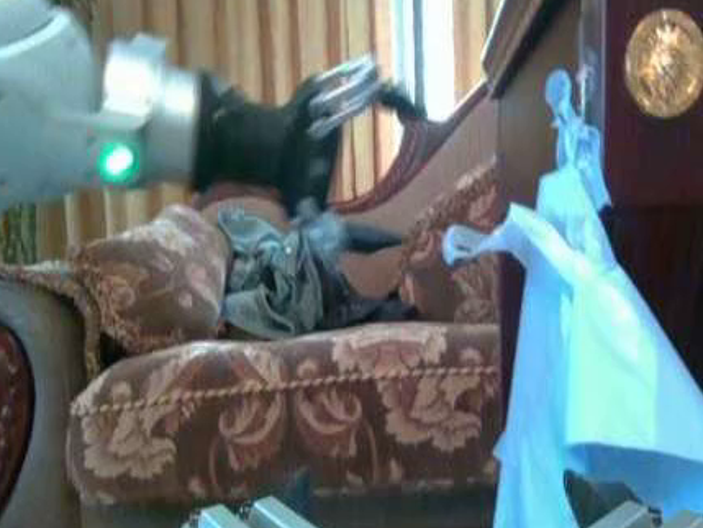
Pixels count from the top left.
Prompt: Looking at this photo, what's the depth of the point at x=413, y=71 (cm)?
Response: 253.5cm.

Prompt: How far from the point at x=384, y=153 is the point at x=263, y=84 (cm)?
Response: 61.8cm.

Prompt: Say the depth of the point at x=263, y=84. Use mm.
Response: 2598mm.

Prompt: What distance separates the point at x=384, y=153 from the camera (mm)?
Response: 2537mm.

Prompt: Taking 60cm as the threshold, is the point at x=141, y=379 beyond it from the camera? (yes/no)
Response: Yes.

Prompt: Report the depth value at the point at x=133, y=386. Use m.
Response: 1.118m.

